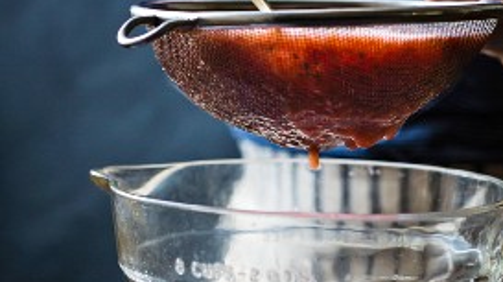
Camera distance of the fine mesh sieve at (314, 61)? 92.6 centimetres
